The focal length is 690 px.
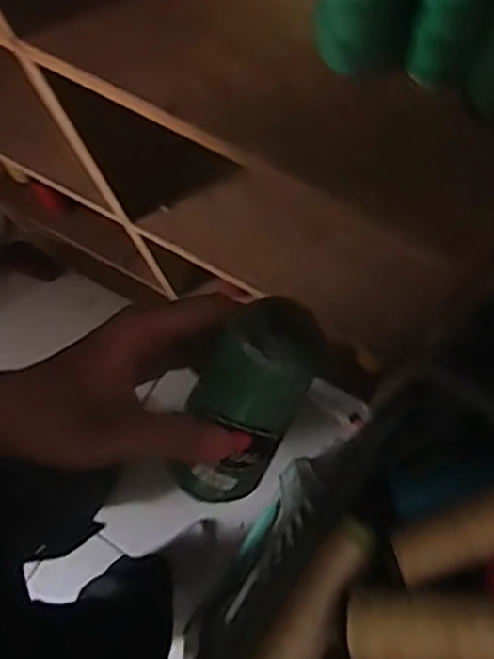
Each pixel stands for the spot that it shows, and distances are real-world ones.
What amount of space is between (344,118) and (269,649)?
35.0cm

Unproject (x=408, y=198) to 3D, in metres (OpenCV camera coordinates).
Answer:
(0.122, -0.100, 0.502)

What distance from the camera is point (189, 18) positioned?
0.417 m

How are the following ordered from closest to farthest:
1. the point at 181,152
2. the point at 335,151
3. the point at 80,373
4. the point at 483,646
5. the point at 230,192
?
1. the point at 80,373
2. the point at 483,646
3. the point at 335,151
4. the point at 230,192
5. the point at 181,152

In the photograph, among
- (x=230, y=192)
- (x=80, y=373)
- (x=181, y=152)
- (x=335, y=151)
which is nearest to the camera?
(x=80, y=373)

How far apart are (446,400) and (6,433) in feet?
1.037

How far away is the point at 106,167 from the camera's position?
2.818ft

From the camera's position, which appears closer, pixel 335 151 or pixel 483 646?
pixel 483 646

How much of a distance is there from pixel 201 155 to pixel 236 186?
6.68 inches

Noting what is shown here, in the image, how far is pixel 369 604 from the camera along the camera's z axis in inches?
17.81

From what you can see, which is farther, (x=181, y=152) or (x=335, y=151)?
(x=181, y=152)

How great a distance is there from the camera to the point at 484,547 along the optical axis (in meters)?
0.439

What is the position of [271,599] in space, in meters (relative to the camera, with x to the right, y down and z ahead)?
(0.018, 0.177, 0.505)

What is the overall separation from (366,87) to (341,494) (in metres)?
0.287

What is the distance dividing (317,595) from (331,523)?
45 mm

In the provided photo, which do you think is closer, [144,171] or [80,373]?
[80,373]

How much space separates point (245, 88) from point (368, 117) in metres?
0.086

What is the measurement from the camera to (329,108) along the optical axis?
439 millimetres

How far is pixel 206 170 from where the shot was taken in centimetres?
86.4

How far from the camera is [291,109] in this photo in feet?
1.432

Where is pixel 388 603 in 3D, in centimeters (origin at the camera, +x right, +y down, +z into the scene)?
(8.7, 16.2, 44.9)

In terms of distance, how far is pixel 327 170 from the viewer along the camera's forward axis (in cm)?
47.1

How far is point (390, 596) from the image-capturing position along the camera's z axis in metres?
0.450
